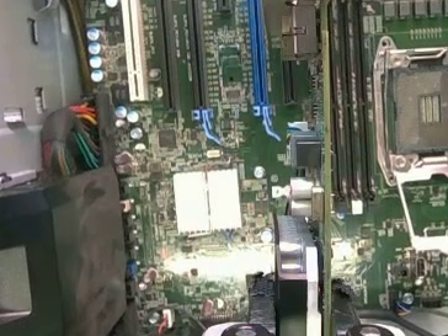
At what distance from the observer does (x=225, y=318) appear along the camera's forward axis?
0.352m

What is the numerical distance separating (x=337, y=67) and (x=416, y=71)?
5.4cm

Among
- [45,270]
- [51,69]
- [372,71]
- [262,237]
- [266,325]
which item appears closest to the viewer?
[266,325]

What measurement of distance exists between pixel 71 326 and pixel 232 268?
12.6 centimetres

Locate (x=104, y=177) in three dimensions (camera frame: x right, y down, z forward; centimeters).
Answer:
(-7.1, 0.6, 30.3)

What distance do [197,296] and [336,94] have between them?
0.570ft

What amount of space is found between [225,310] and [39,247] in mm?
163

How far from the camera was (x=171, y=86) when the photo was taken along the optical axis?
334mm

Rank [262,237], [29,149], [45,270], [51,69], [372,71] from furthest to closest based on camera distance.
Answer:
[262,237] → [372,71] → [51,69] → [29,149] → [45,270]

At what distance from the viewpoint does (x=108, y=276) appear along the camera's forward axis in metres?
0.300

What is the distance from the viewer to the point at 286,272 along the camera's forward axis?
131 mm

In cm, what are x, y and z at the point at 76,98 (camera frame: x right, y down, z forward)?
(-9.6, -4.6, 32.9)

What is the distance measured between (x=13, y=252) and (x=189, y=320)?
0.168 meters

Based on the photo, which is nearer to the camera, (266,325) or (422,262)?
(266,325)

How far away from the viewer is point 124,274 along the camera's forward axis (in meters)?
0.330

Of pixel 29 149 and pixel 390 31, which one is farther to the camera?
pixel 390 31

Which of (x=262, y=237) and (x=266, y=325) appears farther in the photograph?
(x=262, y=237)

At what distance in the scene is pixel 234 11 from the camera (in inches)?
12.79

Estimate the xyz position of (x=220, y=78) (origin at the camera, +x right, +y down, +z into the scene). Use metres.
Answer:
(-0.002, -0.061, 0.332)

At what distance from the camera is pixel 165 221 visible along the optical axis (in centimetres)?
34.8

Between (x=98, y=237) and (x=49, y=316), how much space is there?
5.8 centimetres

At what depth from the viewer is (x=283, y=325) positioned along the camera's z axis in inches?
5.11

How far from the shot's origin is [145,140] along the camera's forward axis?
0.341 meters
